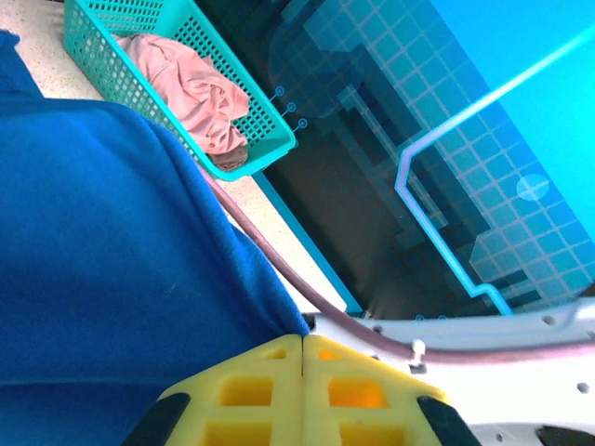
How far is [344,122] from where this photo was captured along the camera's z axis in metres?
0.643

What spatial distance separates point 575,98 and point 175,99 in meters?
0.576

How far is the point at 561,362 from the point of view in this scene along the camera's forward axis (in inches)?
7.04

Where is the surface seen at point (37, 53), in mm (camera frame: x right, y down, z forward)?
(-352, -229, 486)

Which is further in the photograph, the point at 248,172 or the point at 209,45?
the point at 209,45

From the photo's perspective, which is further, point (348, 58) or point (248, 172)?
point (348, 58)

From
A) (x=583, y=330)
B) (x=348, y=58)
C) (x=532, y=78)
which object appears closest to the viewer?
(x=583, y=330)

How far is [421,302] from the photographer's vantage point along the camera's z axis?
70.7cm

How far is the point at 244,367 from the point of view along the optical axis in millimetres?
73

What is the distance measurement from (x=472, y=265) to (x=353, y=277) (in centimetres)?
22.8

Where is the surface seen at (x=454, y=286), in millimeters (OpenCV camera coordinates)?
(291, 119, 669)

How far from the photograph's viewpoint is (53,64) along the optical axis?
0.495 m

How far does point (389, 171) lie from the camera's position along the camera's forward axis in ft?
2.104

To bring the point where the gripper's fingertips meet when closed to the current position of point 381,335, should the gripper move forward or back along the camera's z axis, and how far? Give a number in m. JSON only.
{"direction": "forward", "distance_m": 0.098}

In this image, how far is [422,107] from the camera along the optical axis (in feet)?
1.904

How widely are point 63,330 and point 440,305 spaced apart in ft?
2.298

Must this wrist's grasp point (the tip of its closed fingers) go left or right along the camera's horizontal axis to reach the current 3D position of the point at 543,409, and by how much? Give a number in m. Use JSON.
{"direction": "right", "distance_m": 0.122}

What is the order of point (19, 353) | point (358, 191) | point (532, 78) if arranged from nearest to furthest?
1. point (19, 353)
2. point (532, 78)
3. point (358, 191)

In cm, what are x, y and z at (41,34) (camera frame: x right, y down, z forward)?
(-36.0, -26.4, 50.4)

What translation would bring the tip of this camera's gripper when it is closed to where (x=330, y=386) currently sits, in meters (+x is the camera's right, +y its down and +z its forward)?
(0.005, -0.003, -0.024)

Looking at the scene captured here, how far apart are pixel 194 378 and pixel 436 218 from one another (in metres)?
0.628

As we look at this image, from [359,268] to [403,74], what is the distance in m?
0.372

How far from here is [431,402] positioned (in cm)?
6.1

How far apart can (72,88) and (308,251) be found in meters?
0.473

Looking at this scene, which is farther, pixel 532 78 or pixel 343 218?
pixel 343 218

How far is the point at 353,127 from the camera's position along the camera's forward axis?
25.17 inches

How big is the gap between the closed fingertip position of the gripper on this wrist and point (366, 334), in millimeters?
105
